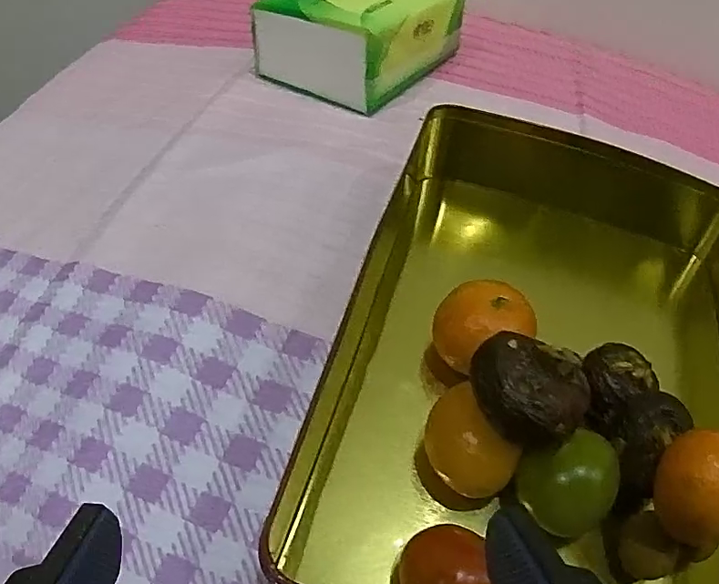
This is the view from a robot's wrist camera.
From the lens, the spot at column 100, row 24 is about 0.595 meters away.
Seen from the camera, the spot at column 400, row 567 lies at a depth of 0.159 meters.
Looking through the camera, the spot at column 291, row 104 is about 0.357 meters away.
The distance of the spot at column 100, row 24 from the spot at column 233, row 354 is about 0.584 meters.
The photo places the spot at column 128, row 197 at a depth of 0.293 meters.
The spot at column 228, row 180 sits 0.301 meters from the camera.
The estimated depth of the spot at column 669, row 222 from the camera is 0.275 meters.
